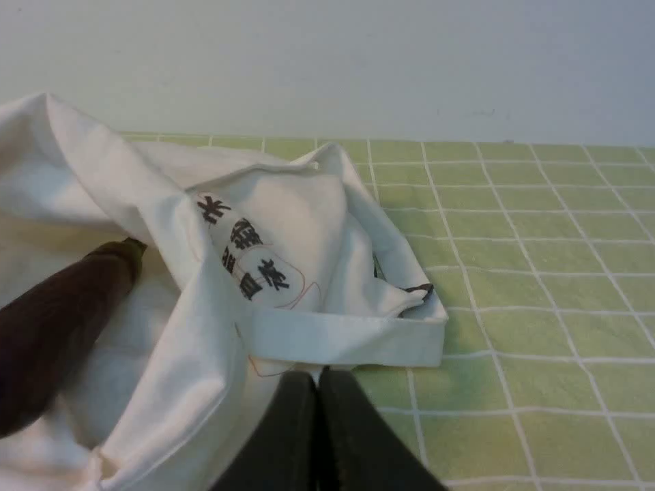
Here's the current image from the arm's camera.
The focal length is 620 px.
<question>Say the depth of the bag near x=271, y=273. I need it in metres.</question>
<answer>The bag near x=271, y=273 sits about 0.363 metres away.</answer>
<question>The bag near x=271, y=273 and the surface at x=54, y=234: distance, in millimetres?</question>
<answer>Looks like 125 millimetres.</answer>
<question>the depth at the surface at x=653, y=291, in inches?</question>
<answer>Its depth is about 18.1 inches.</answer>
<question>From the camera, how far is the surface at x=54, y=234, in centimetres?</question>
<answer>Depth: 34.1 centimetres.</answer>
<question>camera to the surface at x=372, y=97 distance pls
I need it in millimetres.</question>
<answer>About 582 millimetres.</answer>
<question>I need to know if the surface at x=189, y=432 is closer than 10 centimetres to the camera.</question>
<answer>Nope.</answer>
